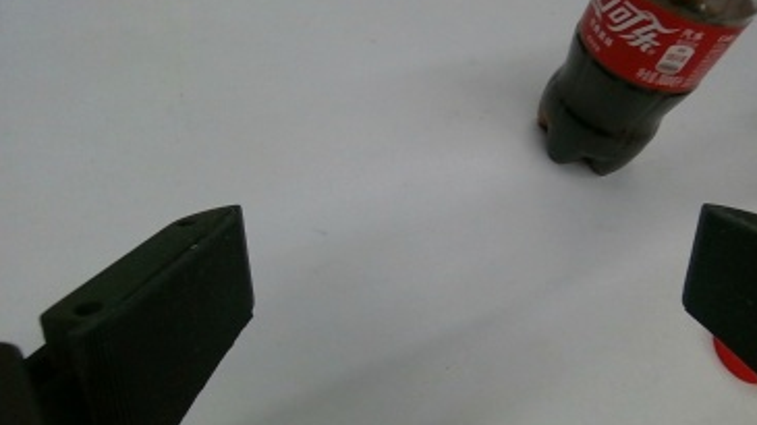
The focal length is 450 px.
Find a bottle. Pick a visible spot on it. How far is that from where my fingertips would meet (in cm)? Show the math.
Where the fingertips would meet: pixel (476, 245), depth ≈ 11.4 cm
Bottle: pixel (668, 13), depth ≈ 17.0 cm
Ahead = object depth - fingertip depth = 17.0 - 11.4 = 5.6 cm
Right of the fingertips ≈ 7.8 cm
Down from the fingertips ≈ -8.5 cm
Total distance = sqrt(ahead^2 + right^2 + down^2) = sqrt(5.6^2 + 7.8^2 + (-8.5)^2) = 12.8 cm
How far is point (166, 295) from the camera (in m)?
0.067
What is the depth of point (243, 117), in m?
0.228
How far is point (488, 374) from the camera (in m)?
0.181
